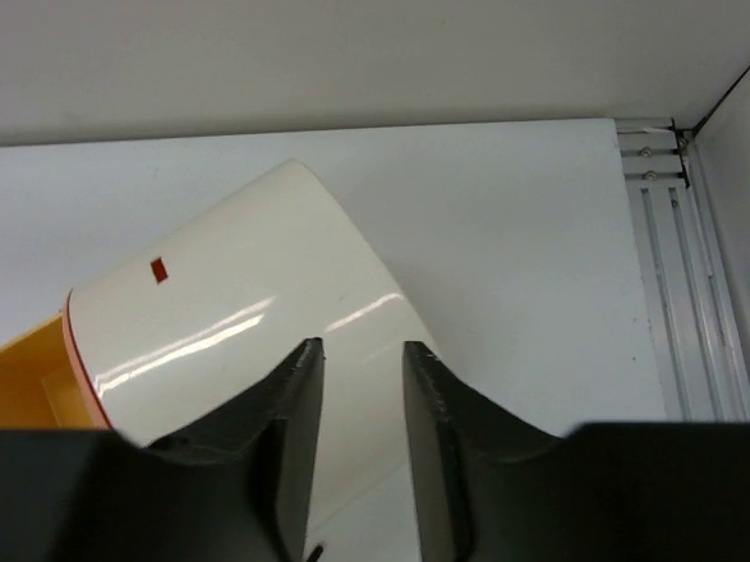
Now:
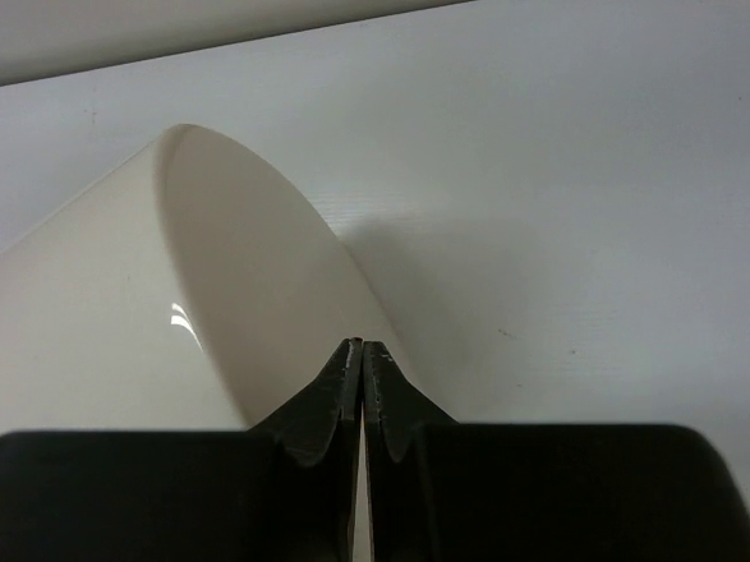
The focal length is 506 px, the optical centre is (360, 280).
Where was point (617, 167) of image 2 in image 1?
[536, 229]
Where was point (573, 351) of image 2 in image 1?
[515, 344]
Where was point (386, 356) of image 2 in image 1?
on the gripper
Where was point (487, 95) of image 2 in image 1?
[454, 180]
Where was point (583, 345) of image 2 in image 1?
[521, 340]
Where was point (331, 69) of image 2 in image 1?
[348, 156]
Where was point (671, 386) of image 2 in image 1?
[577, 365]
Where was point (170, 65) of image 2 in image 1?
[224, 142]
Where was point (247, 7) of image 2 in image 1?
[294, 109]
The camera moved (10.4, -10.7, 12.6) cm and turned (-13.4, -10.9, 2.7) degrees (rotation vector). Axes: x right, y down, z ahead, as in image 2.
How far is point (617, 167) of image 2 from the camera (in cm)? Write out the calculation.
In image 1: (536, 229)
Lens distortion: small
With the camera's turn undone = (536, 229) rotated by (13.4, 10.9, -2.7) degrees = (662, 80)
Parallax in y = 80 - 167 = -87 px
Pixels from centre = 80 - 280 = -200 px
Depth = (focal length × move down - pixels from centre × move ahead) / parallax = (506 × (-10.7) - (-200) × 12.6) / (-87) = (-5414.2 - (-2520)) / (-87) = -2894.2 / (-87) = 33.3 cm
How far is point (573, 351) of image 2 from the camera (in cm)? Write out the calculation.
In image 1: (515, 344)
Lens distortion: small
With the camera's turn undone = (515, 344) rotated by (13.4, 10.9, -2.7) degrees = (629, 215)
Parallax in y = 215 - 351 = -136 px
Pixels from centre = 215 - 280 = -65 px
Depth = (focal length × move down - pixels from centre × move ahead) / parallax = (506 × (-10.7) - (-65) × 12.6) / (-136) = (-5414.2 - (-819)) / (-136) = -4595.2 / (-136) = 33.8 cm
